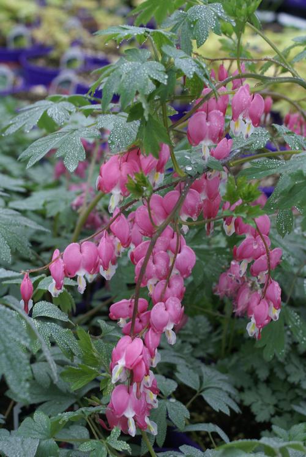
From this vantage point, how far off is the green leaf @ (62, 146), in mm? About 650 mm.
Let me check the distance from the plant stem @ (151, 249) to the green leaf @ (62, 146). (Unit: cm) About 12.9 cm.
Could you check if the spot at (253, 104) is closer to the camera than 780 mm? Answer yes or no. Yes.
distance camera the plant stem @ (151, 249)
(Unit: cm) About 56.6 cm.
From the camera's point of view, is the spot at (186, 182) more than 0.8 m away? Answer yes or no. No.
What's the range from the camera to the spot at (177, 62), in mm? About 553 mm.
